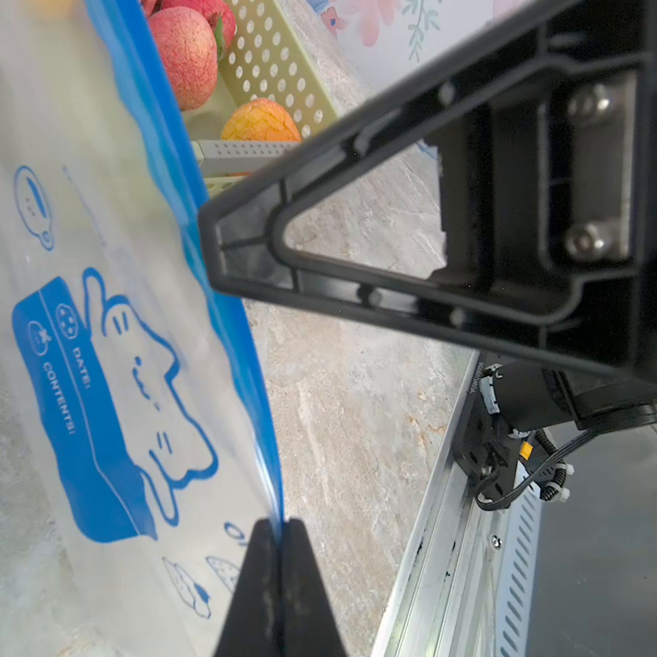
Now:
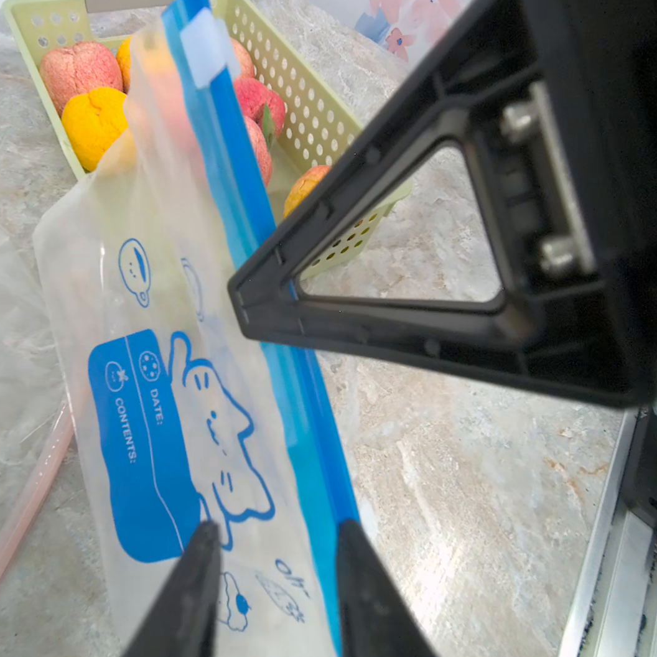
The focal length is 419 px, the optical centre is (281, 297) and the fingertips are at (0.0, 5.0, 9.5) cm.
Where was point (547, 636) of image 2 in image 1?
[393, 554]
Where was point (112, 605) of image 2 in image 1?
out of view
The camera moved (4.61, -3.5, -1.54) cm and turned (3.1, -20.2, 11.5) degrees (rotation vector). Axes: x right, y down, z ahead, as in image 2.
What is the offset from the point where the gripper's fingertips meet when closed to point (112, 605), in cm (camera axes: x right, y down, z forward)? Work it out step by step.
Match in image 1: out of view, so can't triangulate
Depth by eye ≈ 21.2 cm
Right of the camera ≈ -8.5 cm
Down from the camera ≈ 14.6 cm
Offset = (right, down, depth) − fingertips = (-8.5, 14.6, 21.2) − (0.0, 5.0, 9.5) = (-8.5, 9.6, 11.7) cm
Between the fingers? no
